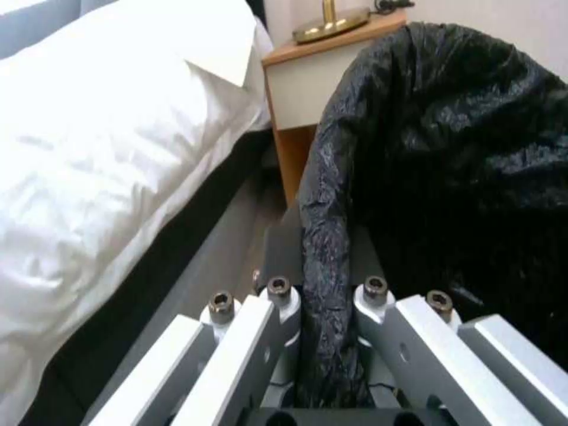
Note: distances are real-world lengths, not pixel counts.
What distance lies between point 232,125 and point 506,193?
0.61 metres

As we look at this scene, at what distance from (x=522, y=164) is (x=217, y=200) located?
68.9 centimetres

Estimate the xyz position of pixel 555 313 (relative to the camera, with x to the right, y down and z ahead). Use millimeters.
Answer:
(178, 49, 188)

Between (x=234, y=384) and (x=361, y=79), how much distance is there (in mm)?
118

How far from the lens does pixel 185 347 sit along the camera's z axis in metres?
0.08

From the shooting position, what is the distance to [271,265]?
0.377ft

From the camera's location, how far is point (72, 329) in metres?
0.39

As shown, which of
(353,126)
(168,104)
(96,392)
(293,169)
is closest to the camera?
(353,126)

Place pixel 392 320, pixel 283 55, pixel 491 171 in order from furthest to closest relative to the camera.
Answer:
pixel 283 55 → pixel 491 171 → pixel 392 320

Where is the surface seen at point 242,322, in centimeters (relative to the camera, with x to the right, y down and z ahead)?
(-1.3, 2.4, 8.8)

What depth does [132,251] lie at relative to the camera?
1.541 ft

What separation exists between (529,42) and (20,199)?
1250mm

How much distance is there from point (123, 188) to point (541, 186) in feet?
1.60

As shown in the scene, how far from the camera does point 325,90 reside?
2.622 feet

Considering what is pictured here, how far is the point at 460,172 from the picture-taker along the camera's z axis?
175 millimetres

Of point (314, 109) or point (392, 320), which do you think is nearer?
point (392, 320)

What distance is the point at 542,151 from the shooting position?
0.542 feet

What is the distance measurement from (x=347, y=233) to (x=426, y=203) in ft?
0.32

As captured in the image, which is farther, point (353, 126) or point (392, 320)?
point (353, 126)

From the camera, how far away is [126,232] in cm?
45.2

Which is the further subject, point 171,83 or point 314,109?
point 314,109

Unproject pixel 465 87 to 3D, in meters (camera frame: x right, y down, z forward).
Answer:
(0.101, -0.053, 0.160)

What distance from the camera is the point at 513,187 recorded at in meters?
0.17
